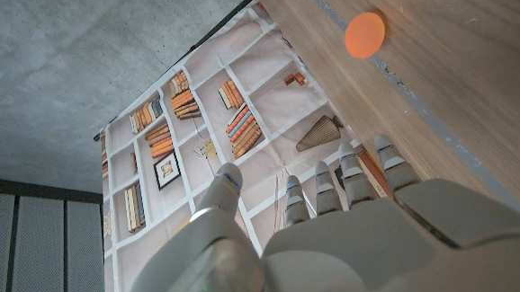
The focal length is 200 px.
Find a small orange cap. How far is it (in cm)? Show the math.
Pixel: (364, 35)
Opposite edges: (351, 21), (379, 49)
Span in pixels = sqrt((379 - 351)^2 + (49 - 21)^2) = 40 px
Real span ≈ 4.3 cm
Distance from the camera = focal length * real span / span in pixels = 200 * 4.3 / 40 = 21.5 cm
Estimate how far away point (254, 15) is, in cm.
77.0
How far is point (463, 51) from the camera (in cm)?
15.4
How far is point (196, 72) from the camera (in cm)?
78.3
